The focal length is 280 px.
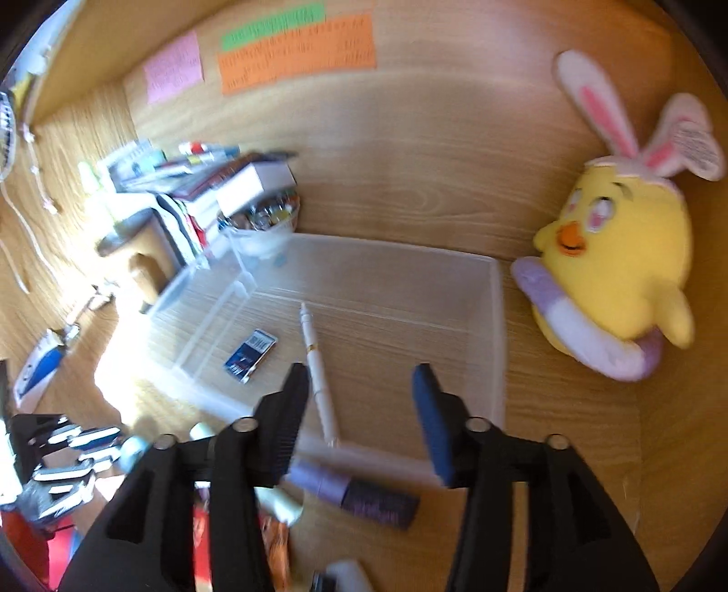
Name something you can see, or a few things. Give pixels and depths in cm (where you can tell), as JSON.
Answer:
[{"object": "small blue card", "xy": [250, 355], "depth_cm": 23.1}, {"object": "white pen", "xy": [319, 369], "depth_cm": 22.1}, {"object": "yellow plush chick", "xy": [619, 264]}, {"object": "clear plastic bin", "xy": [391, 292]}]

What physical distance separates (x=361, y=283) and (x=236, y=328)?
13.4 cm

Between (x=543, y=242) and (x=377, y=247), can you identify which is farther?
(x=543, y=242)

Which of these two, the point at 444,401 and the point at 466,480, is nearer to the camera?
the point at 466,480

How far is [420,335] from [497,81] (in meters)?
0.25

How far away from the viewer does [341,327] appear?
25.4cm

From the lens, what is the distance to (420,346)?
23.3 centimetres

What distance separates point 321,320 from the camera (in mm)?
260

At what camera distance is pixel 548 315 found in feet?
0.52

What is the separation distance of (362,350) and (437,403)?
5.94 inches

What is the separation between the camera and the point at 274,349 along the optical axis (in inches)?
9.59

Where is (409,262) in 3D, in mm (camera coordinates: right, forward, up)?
(39, 215, 31)

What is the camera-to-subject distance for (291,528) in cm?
13.8

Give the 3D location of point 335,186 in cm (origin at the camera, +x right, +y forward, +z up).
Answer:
(-2.9, 31.8, 14.0)

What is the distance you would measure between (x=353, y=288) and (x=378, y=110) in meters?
0.18

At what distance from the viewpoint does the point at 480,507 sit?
0.04 meters

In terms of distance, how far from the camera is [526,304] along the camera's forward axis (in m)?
0.25

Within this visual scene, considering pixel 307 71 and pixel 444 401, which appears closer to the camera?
pixel 444 401
